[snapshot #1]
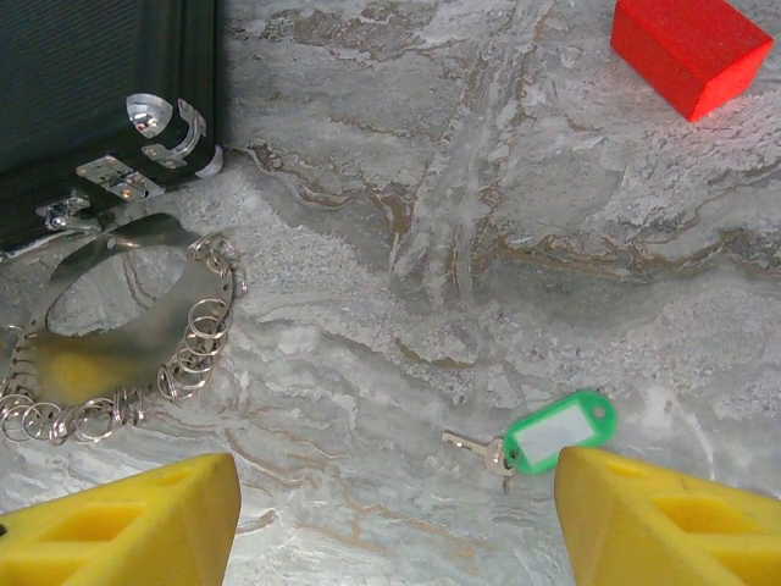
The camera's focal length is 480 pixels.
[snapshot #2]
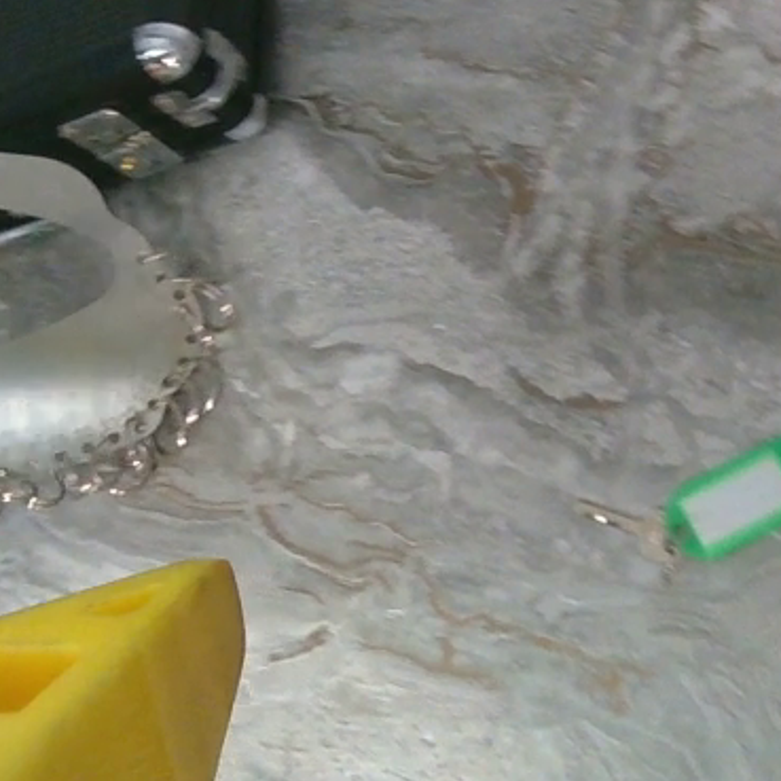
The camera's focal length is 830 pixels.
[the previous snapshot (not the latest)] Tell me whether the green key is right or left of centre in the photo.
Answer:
right
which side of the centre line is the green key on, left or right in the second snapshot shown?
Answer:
right
